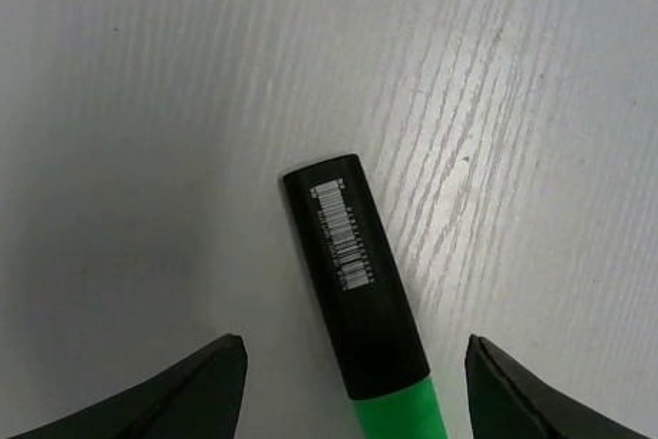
1. What is the fingertip distance to the green cap at (404, 432)?
4.4 cm
